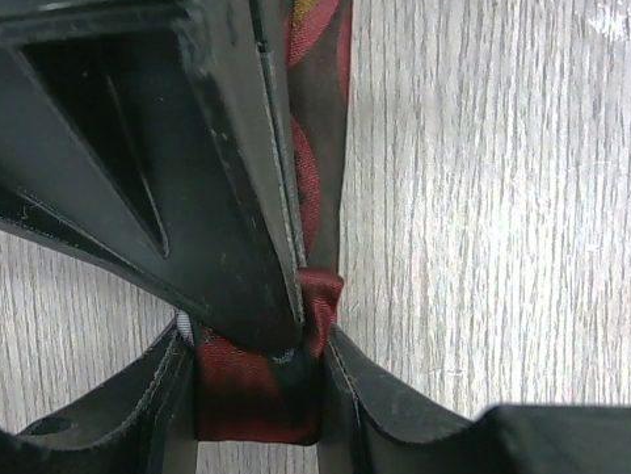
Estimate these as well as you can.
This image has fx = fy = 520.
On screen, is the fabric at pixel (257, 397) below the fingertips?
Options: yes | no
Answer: yes
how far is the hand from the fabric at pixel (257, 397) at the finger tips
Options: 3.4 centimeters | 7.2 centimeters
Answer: 3.4 centimeters
